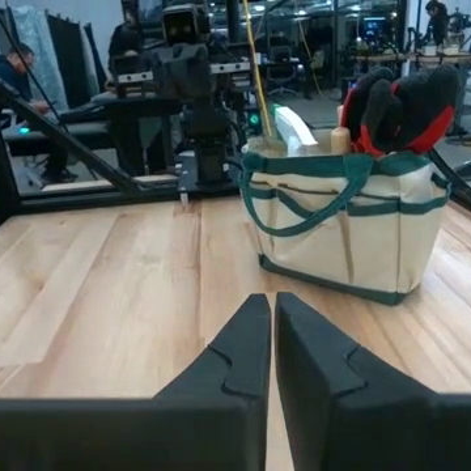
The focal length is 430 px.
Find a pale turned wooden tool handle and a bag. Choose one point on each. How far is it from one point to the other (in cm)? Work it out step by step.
Pale turned wooden tool handle: pixel (342, 138), depth ≈ 36.7 cm
Bag: pixel (344, 209), depth ≈ 37.9 cm
Difference across the image ≈ 6.2 cm
Depth difference = 37.9 - 36.7 = 1.2 cm
Total distance = √(difference across the image² + depth difference²) = √(6.2² + 1.2²) = 6.3 cm
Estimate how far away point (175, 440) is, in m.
0.035
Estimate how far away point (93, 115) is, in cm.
127.3
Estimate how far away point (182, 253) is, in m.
0.549
